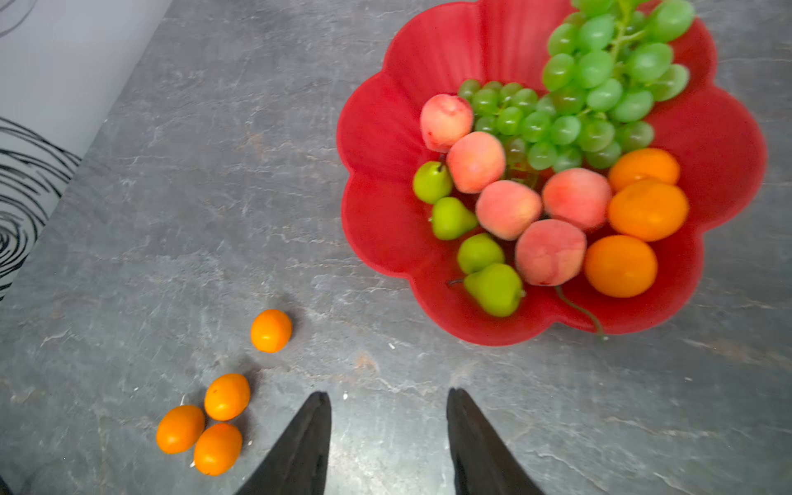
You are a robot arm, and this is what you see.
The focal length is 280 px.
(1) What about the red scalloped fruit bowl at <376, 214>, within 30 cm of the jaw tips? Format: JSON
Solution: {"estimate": true}
